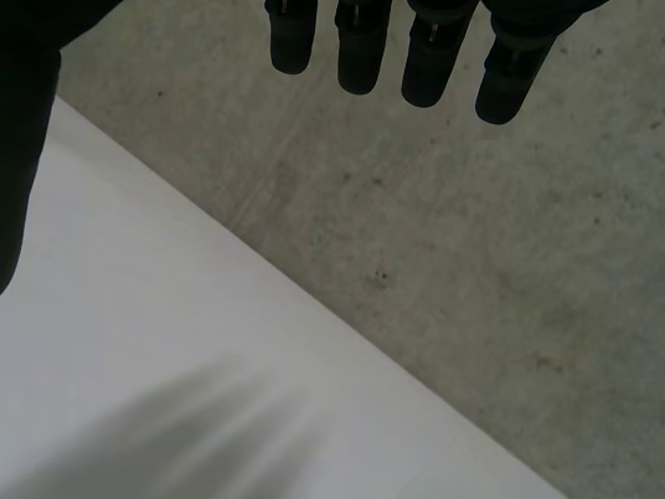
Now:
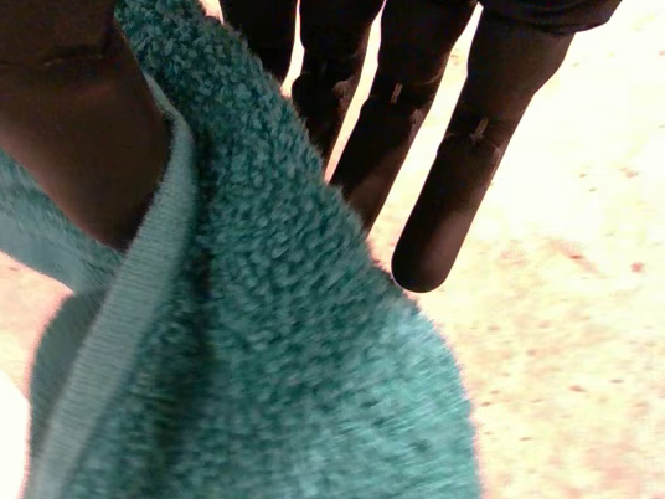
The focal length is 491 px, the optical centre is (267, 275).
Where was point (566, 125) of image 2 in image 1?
out of view
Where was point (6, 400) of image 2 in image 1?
[181, 201]
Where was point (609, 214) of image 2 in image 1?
out of view
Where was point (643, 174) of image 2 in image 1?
out of view
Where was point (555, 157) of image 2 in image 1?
out of view
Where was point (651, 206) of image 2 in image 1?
out of view
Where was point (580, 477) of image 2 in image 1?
out of view
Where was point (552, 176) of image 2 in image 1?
out of view
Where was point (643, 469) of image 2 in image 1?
out of view
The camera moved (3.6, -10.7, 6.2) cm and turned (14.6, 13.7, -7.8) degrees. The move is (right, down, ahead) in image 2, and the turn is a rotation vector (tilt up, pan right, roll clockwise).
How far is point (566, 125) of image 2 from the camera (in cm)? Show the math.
Match in image 1: out of view, so can't triangulate
Depth: about 57.9 cm
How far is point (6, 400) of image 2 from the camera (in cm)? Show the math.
Match in image 1: (181, 201)
Lens distortion: small
Without the rotation = (181, 201) rotated by (-14.6, -13.7, 7.8) degrees = (56, 306)
Disparity in y = 306 - 400 = -94 px
Pixels from centre = 306 - 275 = 31 px
Depth = (focal length * move down - pixels from centre * move ahead) / disparity = (491 * (-10.7) - 31 * 6.2) / (-94) = (-5253.7 - 192.2) / (-94) = -5445.9 / (-94) = 57.9 cm
